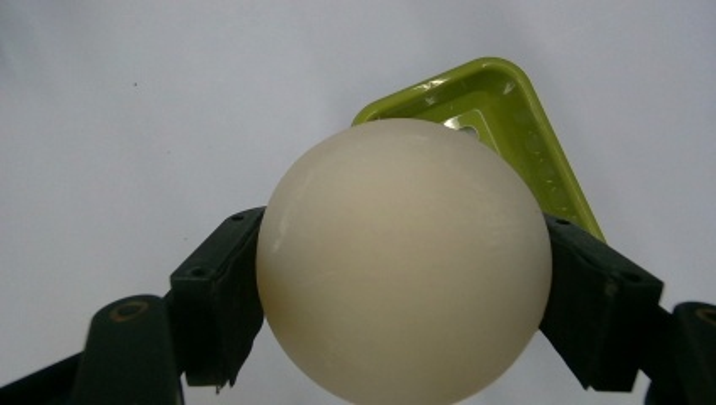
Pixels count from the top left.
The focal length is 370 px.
> Please tell me whether pixel (198, 233) or pixel (401, 233) is farther from the camera.
pixel (198, 233)
> Range to pixel (65, 137)? Give it in centimeters. Digits only.
21.5
> Let me know the depth of pixel (394, 375). Give it in centimeters. Digits only.
7.4
> Say which is more distant from the camera: pixel (227, 302) or pixel (230, 144).
pixel (230, 144)
> What is the distance between the camera and the smooth cream ball located at (404, 262)? Give it in centimeters. Digits only.
7.2
> does pixel (488, 377) exceed 10cm in distance from the camera
no
> how far is it the smooth cream ball located at (404, 262) to pixel (488, 377)
Give it in centimeters. Digits only.
3.1
> Between pixel (227, 302) and pixel (65, 137), what's the distance? Give it in centimeters. Digits only.
21.7
